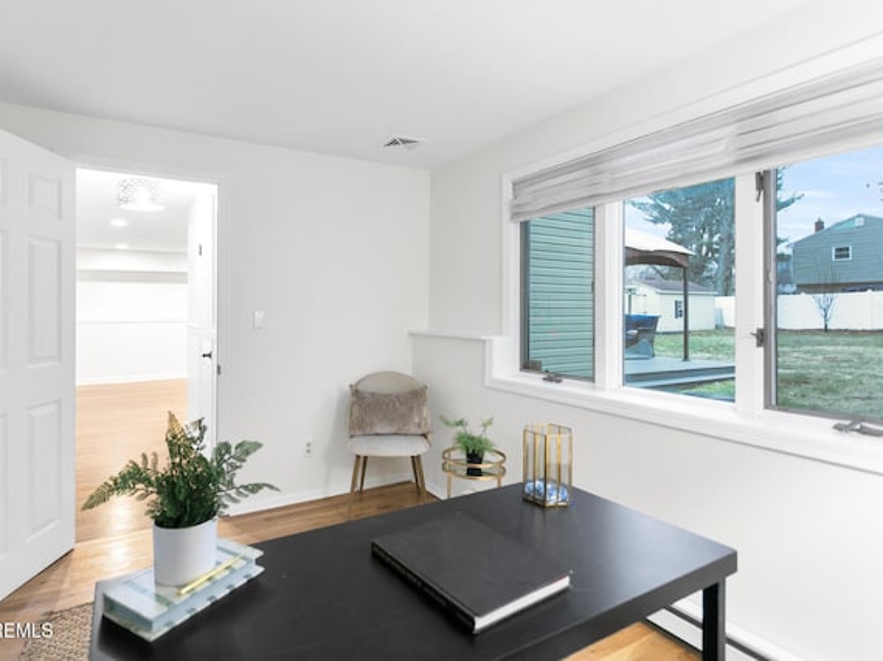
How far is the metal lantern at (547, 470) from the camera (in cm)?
139.5
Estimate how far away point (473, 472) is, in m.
2.686
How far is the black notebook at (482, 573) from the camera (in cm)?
99.3
